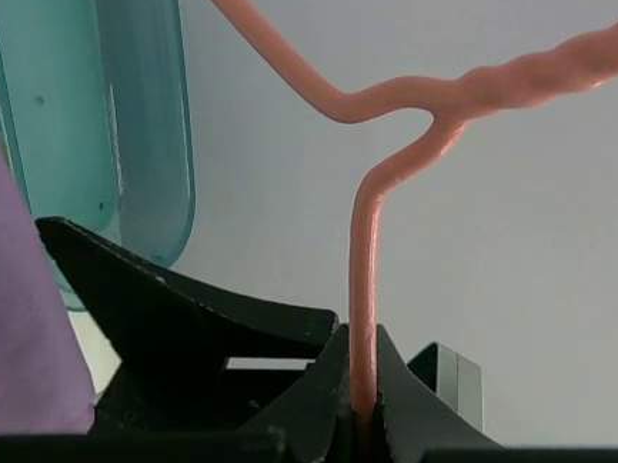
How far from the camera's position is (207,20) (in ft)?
2.105

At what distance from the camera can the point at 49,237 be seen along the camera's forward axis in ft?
0.686

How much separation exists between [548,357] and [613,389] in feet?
0.260

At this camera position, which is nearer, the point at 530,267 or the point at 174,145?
the point at 530,267

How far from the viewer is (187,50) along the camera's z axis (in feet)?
2.159

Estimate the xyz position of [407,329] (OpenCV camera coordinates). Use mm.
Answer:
(118, 117, 655)

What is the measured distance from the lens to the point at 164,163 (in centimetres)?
66.5

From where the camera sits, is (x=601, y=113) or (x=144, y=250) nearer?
(x=601, y=113)

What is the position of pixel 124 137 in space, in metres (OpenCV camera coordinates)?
(-0.212, -0.107, 0.670)

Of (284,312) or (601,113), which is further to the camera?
(601,113)

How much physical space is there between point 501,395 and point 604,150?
0.985 feet

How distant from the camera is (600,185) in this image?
1.793 ft

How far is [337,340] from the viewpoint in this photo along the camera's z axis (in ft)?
0.413

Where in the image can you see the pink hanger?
(364, 246)

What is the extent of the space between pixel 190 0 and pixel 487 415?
59.0 centimetres

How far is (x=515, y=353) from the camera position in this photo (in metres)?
0.617

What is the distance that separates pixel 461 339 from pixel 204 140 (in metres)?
0.384

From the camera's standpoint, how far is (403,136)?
60.5 cm
